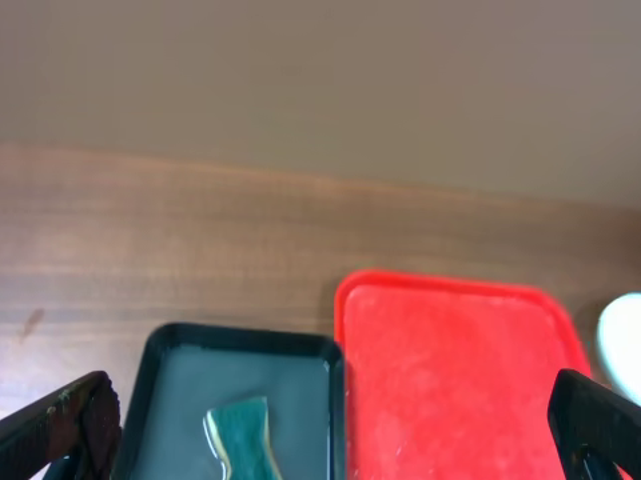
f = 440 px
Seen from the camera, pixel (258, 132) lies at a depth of 22.6 in.
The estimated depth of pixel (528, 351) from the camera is 19.9 in.
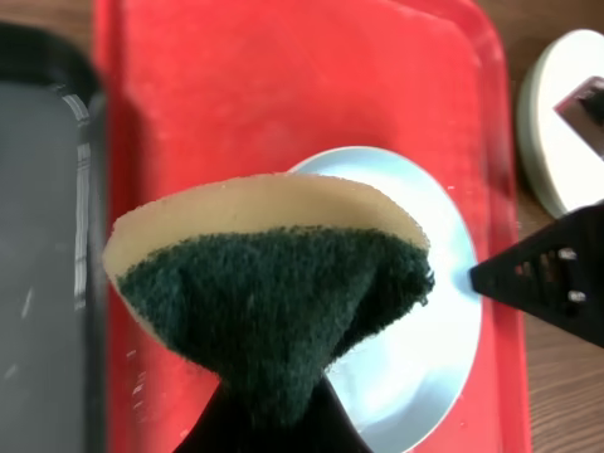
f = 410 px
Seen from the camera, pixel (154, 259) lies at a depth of 2.6 in.
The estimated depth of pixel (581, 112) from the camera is 8.0 in.
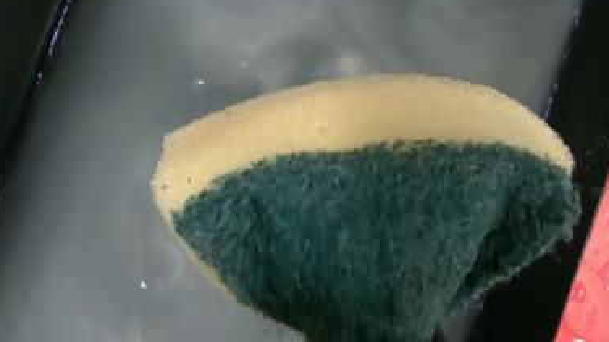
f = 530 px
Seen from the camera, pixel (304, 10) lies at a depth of 7.2 in.
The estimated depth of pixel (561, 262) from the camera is 6.9 in.
